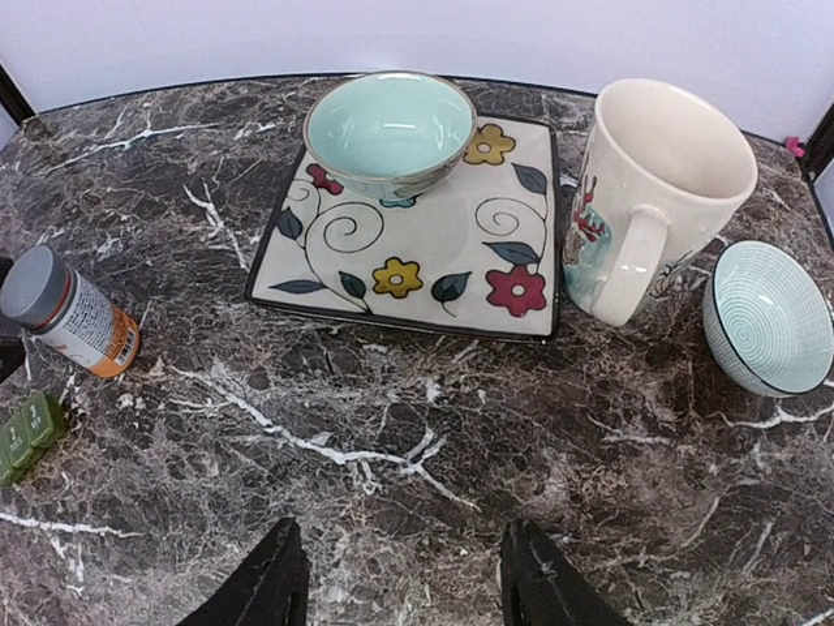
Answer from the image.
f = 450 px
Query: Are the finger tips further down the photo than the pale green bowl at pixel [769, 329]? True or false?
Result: true
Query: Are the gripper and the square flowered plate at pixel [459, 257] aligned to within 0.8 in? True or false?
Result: false
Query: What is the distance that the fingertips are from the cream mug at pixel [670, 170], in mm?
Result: about 256 mm
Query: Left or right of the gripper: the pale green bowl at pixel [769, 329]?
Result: right
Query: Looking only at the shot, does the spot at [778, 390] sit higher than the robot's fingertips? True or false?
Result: true
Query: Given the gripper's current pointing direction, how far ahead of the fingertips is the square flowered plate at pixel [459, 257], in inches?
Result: about 9.1 in
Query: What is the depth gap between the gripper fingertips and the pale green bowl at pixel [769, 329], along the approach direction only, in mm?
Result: about 163 mm
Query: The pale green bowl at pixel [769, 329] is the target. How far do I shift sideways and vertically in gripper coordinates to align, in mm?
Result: right by 268 mm, down by 32 mm
